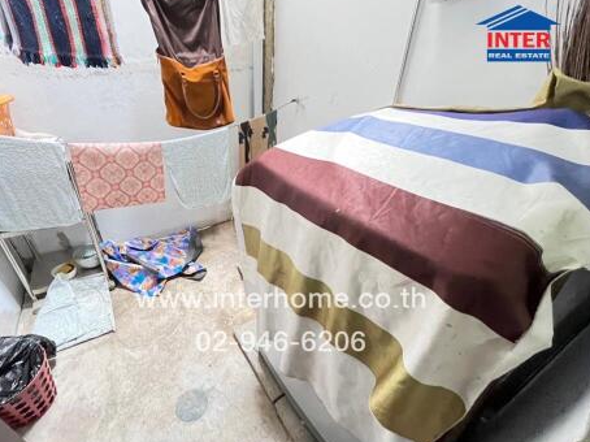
What's the actual width across the hanging towel located at (118,174)?
1: 0.39 m 2: 0.79 m 3: 1.58 m
Answer: 1
How much is the width of the white textured cloth located at (202,167)?
1: 0.12 m 2: 0.37 m 3: 0.07 m 4: 0.21 m
Answer: 2
Which of the hanging towel located at (118,174) and the colorful cloth on floor located at (153,260) is at the front, depth-wise?
1: the colorful cloth on floor 2: the hanging towel
Answer: 2
how far is it the hanging towel located at (118,174) to the red laundry basket located at (30,399)
1: 0.92 m 2: 0.25 m 3: 0.48 m 4: 0.13 m
Answer: 1
